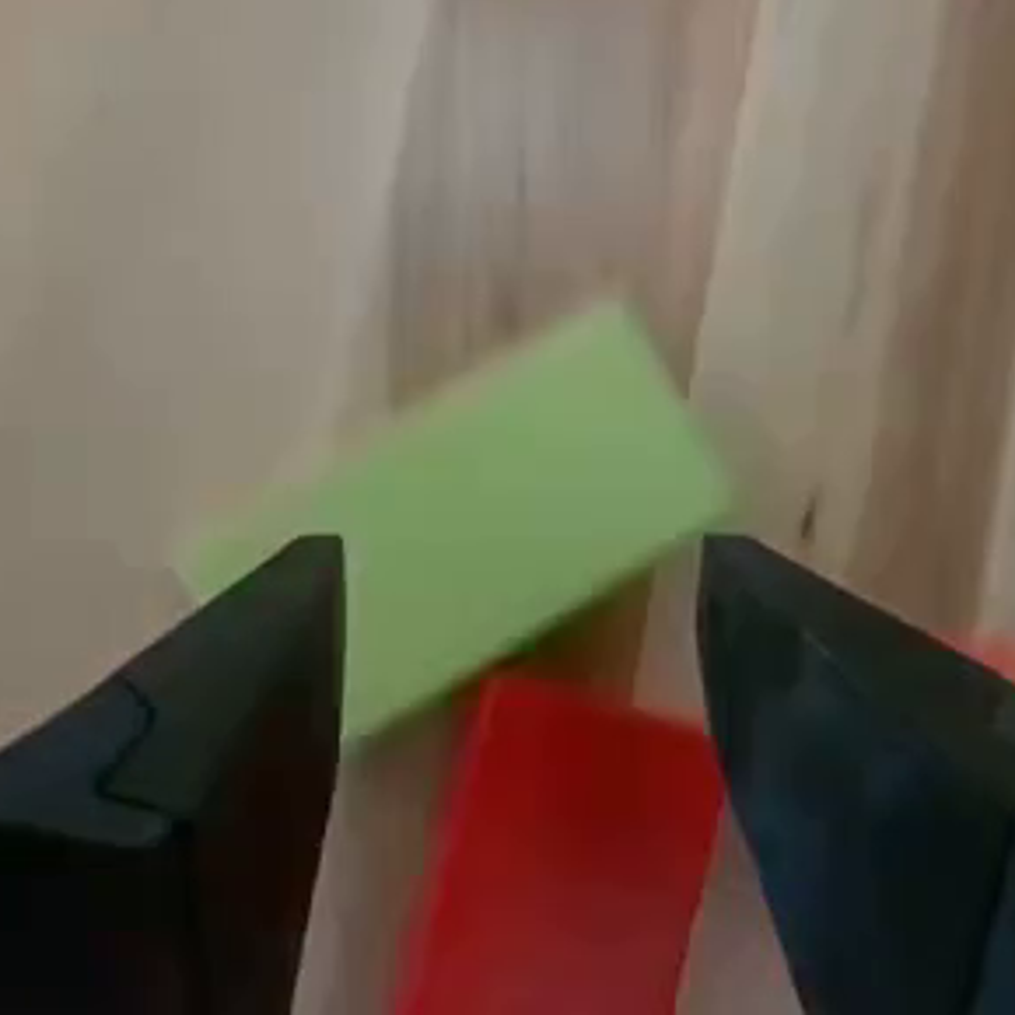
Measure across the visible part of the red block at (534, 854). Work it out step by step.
Actual size ≈ 3.1 cm
Endpoints: (438, 830), (703, 898)
Size in the image = √((703 - 438)² + (898 - 830)²) = 274 px
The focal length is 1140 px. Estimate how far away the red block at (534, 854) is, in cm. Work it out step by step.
Depth = focal length · actual size / size in the image = 1140 · 3.1 / 274 = 12.9 cm
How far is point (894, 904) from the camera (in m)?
0.071
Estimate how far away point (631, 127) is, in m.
0.145
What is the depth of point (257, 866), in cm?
7.1
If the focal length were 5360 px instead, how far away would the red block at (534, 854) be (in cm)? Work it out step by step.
Depth = focal length · actual size / size in the image = 5360 · 3.1 / 274 = 60.6 cm
